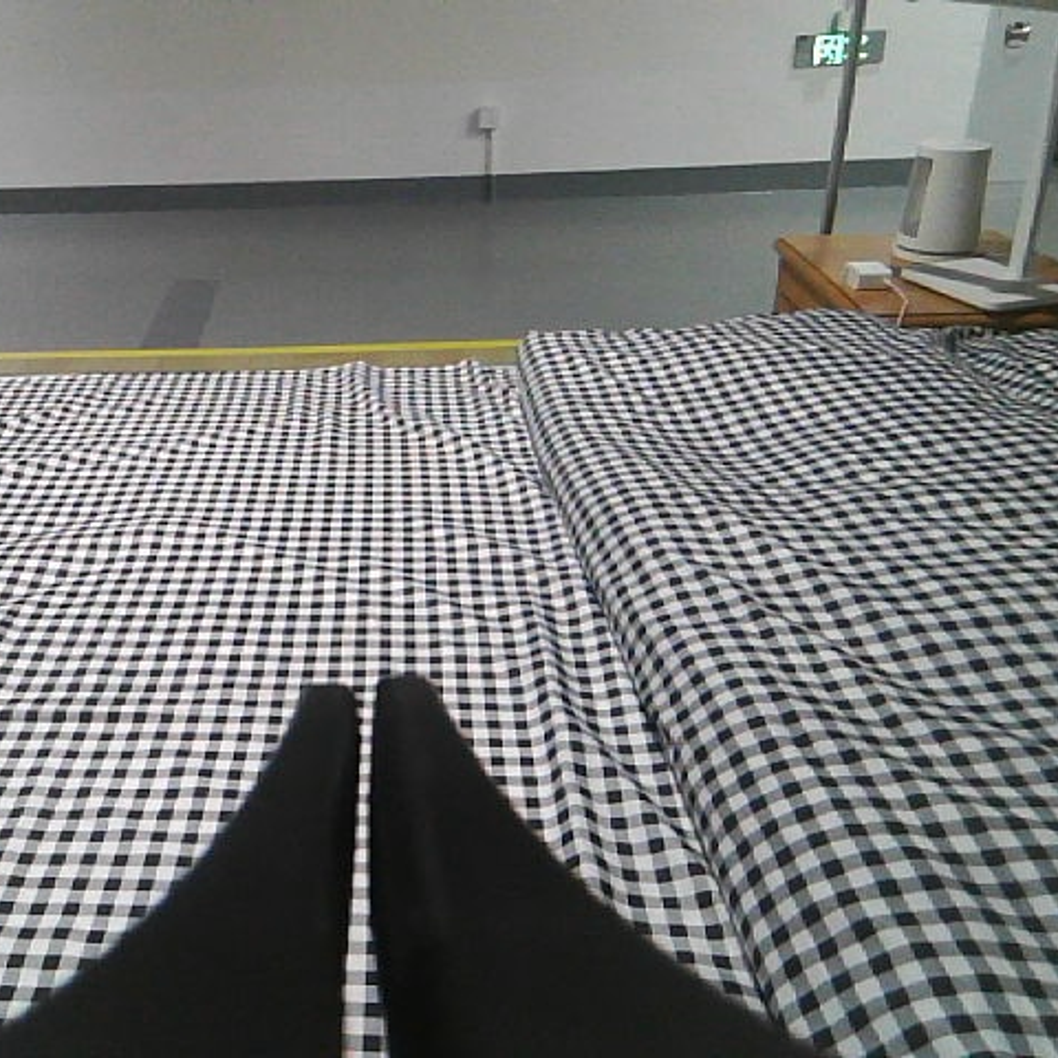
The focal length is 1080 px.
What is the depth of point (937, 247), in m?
1.827
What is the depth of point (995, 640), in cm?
74.5
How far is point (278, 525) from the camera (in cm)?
109.9
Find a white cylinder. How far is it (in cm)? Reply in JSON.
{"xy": [942, 221], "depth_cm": 181.1}
